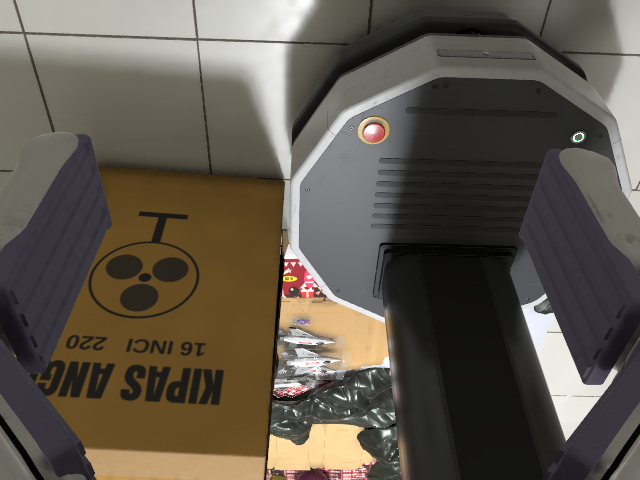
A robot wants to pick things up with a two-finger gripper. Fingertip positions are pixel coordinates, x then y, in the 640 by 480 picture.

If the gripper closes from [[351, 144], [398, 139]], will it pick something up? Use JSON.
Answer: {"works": false, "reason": "slips"}

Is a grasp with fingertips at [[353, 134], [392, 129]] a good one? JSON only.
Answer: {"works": true}

